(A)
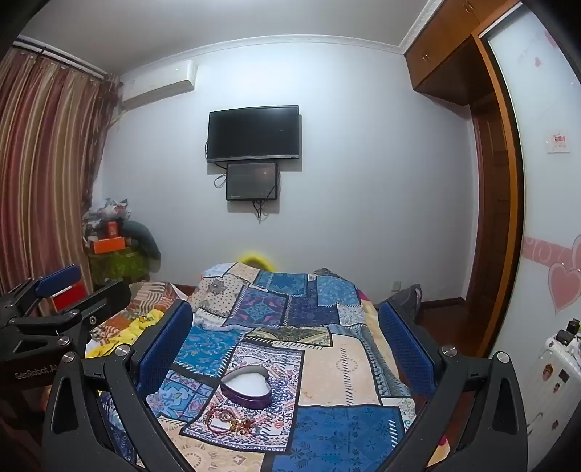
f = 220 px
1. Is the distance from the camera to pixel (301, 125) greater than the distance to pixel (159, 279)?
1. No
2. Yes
1. No
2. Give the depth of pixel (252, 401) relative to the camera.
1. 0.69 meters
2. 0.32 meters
2. 0.32 meters
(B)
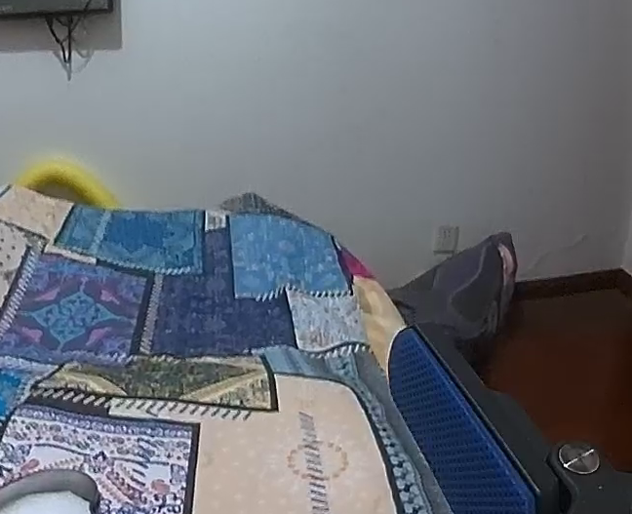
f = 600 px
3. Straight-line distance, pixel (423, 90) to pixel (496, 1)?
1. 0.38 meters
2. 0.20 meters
1. 0.38 meters
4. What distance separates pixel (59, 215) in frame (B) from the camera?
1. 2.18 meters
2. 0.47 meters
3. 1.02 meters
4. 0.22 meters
3. 1.02 meters
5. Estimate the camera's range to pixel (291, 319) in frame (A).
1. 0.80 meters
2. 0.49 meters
1. 0.80 meters
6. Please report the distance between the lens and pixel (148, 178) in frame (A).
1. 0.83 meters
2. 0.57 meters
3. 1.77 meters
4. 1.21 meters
3. 1.77 meters
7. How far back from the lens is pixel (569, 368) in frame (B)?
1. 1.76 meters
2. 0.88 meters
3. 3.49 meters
1. 1.76 meters
